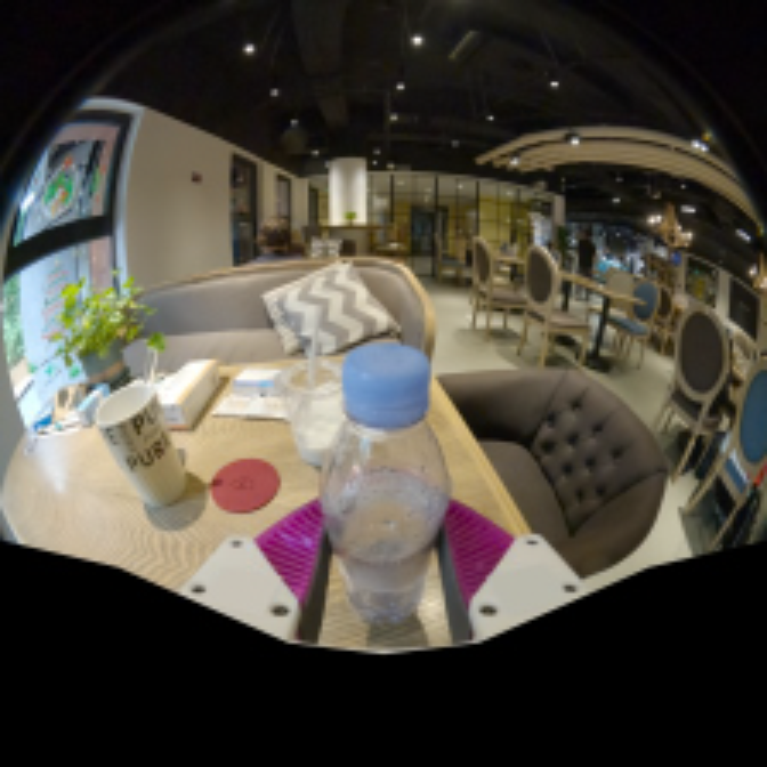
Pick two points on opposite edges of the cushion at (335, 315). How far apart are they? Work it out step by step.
Actual size ≈ 35.3 cm
Edge pixels: (298, 339), (367, 296)
Apparent size = √((367 - 298)² + (339 - 296)²) = 81 px
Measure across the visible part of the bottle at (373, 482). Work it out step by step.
Actual size ≈ 4.5 cm
Edge pixels: (323, 482), (450, 482)
Apparent size = 450 - 323 = 127 px
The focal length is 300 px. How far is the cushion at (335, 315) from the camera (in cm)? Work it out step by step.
Distance = focal length · actual size / apparent size = 300 · 35.3 / 81 = 130.7 cm
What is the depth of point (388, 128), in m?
3.358
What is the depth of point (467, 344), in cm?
276.2
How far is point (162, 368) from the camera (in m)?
1.052
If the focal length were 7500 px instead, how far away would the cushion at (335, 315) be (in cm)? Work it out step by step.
Distance = focal length · actual size / apparent size = 7500 · 35.3 / 81 = 3268.5 cm
